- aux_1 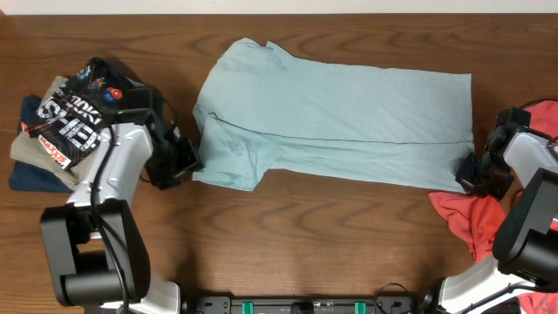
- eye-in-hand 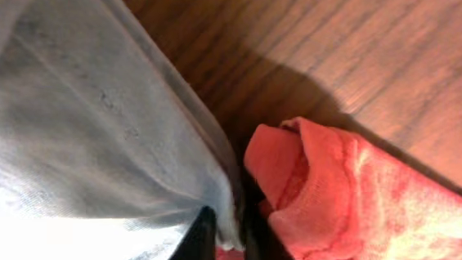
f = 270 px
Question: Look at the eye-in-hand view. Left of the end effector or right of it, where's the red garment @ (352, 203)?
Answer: right

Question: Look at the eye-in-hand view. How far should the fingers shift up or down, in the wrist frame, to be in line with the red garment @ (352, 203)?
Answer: 18 millimetres up

